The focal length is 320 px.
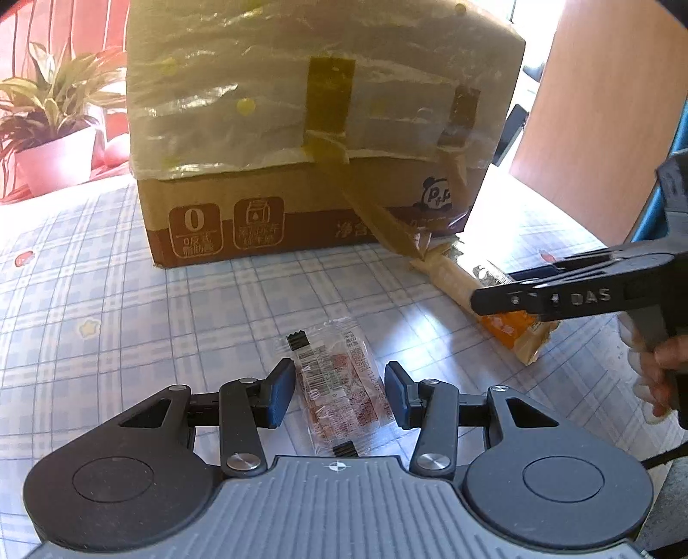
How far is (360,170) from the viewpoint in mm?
222

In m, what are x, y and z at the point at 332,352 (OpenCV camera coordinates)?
(-0.003, 0.029, 0.154)

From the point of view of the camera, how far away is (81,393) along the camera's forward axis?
0.141 metres

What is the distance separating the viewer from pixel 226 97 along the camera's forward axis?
0.492 feet

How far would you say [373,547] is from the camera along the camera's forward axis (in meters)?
0.038

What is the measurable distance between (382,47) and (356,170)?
9.2 cm

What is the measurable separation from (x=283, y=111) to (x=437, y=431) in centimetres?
18.3

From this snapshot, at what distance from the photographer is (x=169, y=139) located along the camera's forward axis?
0.153 metres

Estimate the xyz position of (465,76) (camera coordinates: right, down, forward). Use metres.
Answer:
(0.095, -0.163, 0.189)

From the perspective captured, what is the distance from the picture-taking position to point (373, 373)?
0.487ft

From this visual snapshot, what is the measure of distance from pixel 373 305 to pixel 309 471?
0.596 feet

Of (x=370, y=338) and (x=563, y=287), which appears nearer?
(x=563, y=287)

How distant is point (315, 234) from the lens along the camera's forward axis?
0.830ft

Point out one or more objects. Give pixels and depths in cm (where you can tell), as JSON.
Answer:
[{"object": "potted plant", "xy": [52, 129]}, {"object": "bar", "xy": [447, 271], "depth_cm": 24.8}, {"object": "blue checked tablecloth", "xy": [108, 301], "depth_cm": 19.3}, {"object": "taped cardboard box", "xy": [301, 129], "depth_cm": 18.2}, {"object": "wooden panel", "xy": [602, 108]}]

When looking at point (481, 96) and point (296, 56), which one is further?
point (481, 96)

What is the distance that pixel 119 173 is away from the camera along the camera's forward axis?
401 mm

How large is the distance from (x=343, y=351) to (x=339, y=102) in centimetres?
15.1

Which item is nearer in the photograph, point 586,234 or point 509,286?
point 509,286
